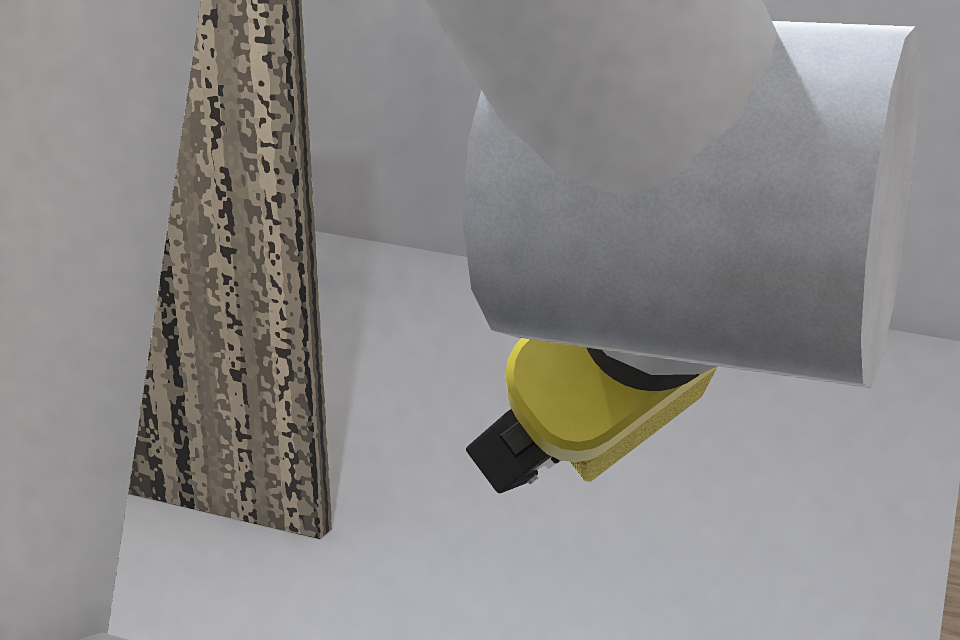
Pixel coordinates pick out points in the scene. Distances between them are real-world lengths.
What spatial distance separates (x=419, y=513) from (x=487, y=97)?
7.557ft

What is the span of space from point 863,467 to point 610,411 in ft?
7.91

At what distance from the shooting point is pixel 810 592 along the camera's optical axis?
7.413 ft

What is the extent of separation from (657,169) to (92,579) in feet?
0.47

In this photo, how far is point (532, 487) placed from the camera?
264.4cm

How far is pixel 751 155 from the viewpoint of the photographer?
0.27m

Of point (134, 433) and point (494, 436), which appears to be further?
point (494, 436)

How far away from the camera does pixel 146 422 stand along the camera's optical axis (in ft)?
8.35

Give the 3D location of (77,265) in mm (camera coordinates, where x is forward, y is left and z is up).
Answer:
(180, 56, 8)

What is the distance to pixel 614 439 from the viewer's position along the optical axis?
0.45 m

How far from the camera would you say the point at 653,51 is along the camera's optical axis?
260 mm

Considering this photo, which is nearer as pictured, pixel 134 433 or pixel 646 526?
pixel 134 433

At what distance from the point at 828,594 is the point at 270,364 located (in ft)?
3.53

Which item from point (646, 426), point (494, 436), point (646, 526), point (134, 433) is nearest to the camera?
point (134, 433)

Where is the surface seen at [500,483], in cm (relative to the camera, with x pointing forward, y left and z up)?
(48.7, -0.8, -6.2)

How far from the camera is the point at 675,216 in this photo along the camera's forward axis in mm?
276

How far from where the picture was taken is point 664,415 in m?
0.58

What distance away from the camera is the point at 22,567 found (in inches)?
7.00

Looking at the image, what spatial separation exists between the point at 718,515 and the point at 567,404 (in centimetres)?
215.7

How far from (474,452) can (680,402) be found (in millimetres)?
124

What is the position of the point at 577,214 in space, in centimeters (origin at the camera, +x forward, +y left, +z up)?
(28.5, -2.2, 2.3)

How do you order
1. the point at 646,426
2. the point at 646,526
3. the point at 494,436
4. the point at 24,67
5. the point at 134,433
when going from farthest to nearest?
the point at 646,526 → the point at 646,426 → the point at 494,436 → the point at 134,433 → the point at 24,67

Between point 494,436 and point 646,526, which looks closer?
point 494,436
